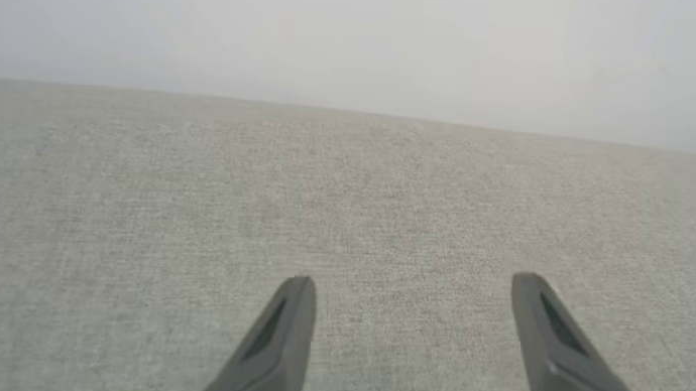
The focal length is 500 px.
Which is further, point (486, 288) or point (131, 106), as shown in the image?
point (131, 106)

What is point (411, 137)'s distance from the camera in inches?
11.56

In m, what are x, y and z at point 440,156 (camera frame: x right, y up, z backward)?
(0.053, 0.023, -0.279)

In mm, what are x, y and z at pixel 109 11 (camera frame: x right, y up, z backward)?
(-190, 148, -422)

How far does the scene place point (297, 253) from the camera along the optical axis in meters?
0.210

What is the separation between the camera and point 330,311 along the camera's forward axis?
0.615 feet

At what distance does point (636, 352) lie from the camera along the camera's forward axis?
0.591 feet

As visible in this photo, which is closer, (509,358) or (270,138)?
(509,358)

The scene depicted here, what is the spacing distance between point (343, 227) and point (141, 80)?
0.313 metres

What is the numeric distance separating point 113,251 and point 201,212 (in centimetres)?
3.8

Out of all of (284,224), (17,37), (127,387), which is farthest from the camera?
(17,37)

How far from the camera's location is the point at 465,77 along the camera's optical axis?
0.489 m

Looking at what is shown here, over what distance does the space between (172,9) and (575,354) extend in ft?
1.423

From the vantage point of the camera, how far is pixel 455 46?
1.537 ft

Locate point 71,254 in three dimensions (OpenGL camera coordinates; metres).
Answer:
(-0.104, -0.023, -0.201)

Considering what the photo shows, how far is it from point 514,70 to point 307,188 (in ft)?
1.096

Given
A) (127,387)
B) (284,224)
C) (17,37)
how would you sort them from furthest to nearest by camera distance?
(17,37) > (284,224) > (127,387)

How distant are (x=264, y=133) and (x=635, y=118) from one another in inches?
18.49

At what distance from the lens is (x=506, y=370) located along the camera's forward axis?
172 millimetres

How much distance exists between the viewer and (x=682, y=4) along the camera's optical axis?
1.522ft

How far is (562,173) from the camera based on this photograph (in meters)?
0.274

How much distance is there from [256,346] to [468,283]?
137 mm

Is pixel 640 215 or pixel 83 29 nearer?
pixel 640 215
